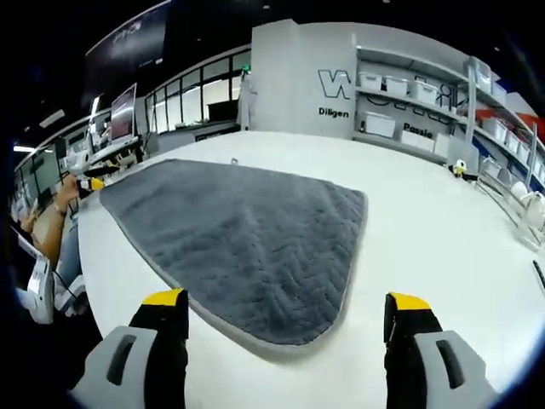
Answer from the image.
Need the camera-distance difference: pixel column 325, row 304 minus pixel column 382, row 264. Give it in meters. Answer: -0.040
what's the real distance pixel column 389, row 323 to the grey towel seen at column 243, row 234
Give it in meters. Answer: 0.190
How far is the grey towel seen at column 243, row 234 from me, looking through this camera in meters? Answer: 0.224
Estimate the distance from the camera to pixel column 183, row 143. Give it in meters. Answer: 2.230
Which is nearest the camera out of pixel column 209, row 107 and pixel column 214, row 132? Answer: pixel column 214, row 132
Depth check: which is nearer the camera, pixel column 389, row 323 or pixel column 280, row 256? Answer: pixel column 389, row 323
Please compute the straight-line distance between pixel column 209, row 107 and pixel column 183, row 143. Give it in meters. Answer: 2.086
